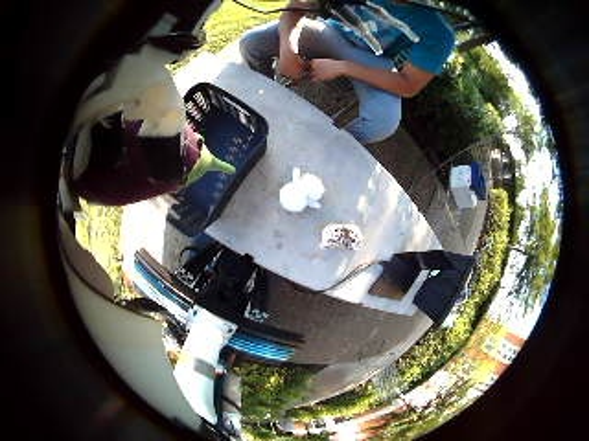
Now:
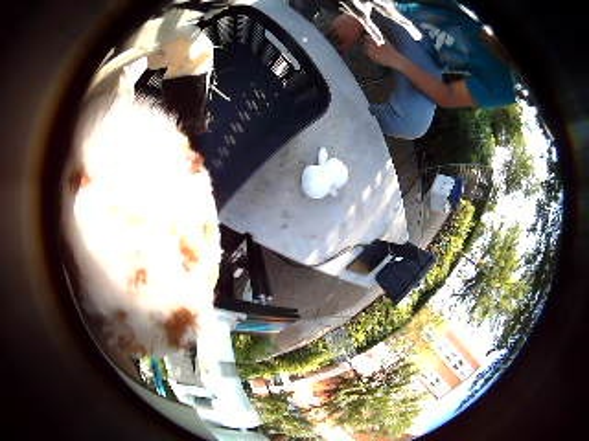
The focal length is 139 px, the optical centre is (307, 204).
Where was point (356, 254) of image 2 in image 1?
[376, 274]
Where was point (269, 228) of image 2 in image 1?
[265, 249]
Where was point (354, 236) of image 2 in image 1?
[364, 251]
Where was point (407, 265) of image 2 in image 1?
[446, 277]
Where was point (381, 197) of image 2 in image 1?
[383, 204]
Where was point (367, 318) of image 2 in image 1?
[421, 351]
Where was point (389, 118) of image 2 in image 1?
[361, 126]
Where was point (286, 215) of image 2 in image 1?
[278, 234]
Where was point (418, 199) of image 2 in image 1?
[444, 203]
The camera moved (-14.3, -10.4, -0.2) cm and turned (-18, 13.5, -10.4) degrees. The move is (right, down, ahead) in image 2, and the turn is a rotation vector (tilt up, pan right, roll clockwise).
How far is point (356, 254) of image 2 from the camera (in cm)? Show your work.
In image 1: (376, 274)
Lens distortion: too large to triangulate
Depth by eye ≈ 72.1 cm
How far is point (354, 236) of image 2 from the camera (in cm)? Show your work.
In image 1: (364, 251)
Lens distortion: small
Corrected for the turn = (364, 251) rotated by (18, -13.5, 10.4) degrees = (322, 210)
Disparity in x = 322 - 354 = -32 px
Pixels from centre = 322 - 307 = 15 px
Depth = (focal length × move right - pixels from centre × move ahead) / disparity = (139 × (-14.3) - 15 × (-0.2)) / (-32) = (-1987.7 - (-3)) / (-32) = -1984.7 / (-32) = 62.0 cm
